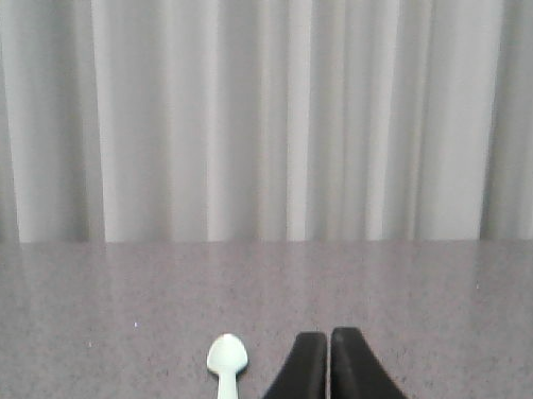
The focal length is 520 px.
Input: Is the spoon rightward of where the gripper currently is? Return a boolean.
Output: False
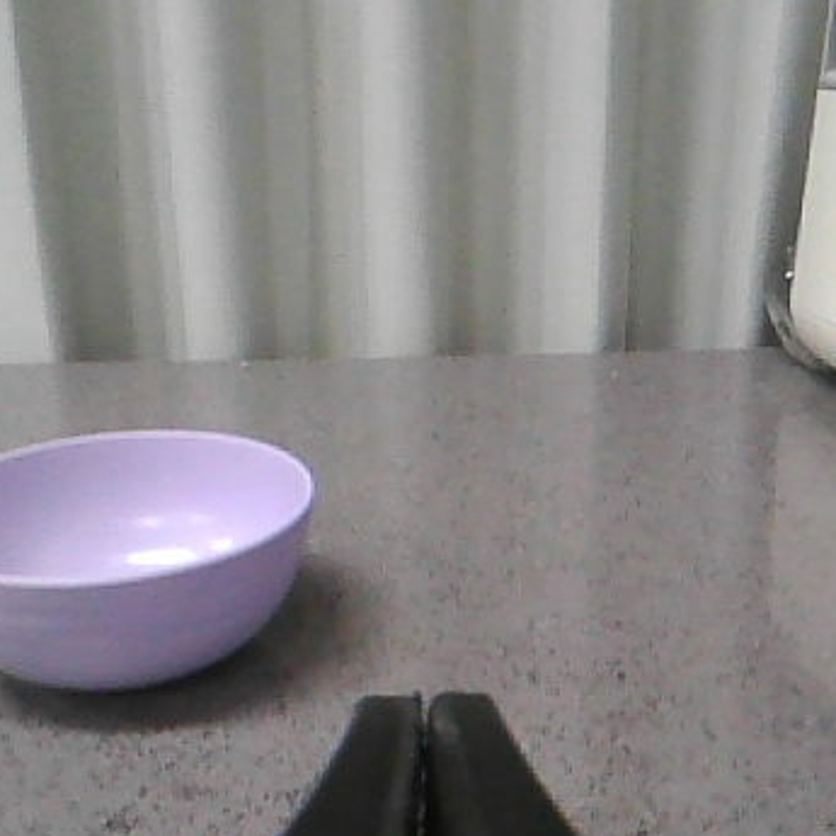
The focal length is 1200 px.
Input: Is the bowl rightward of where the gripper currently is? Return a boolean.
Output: False
